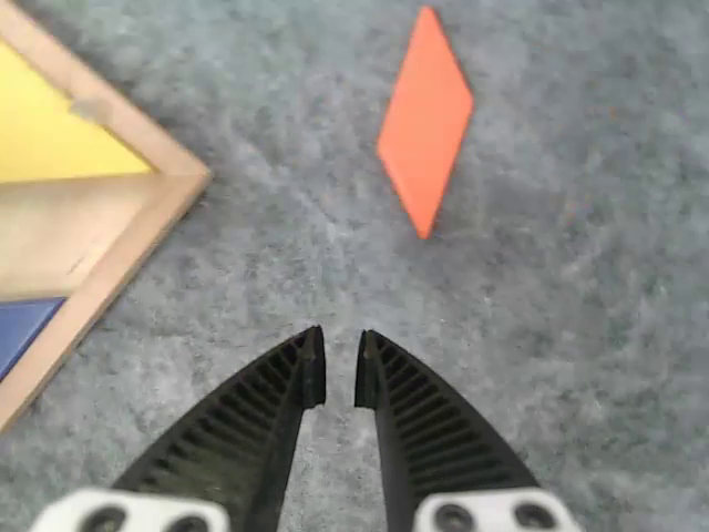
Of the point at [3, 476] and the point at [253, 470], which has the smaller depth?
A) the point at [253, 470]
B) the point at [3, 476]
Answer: A
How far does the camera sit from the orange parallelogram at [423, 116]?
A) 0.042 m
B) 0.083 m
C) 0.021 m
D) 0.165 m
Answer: D
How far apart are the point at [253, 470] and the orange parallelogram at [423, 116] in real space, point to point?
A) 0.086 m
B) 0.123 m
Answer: B
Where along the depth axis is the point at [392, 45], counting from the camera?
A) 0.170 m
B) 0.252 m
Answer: A
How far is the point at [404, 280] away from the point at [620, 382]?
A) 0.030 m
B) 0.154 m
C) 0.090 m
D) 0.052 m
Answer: C
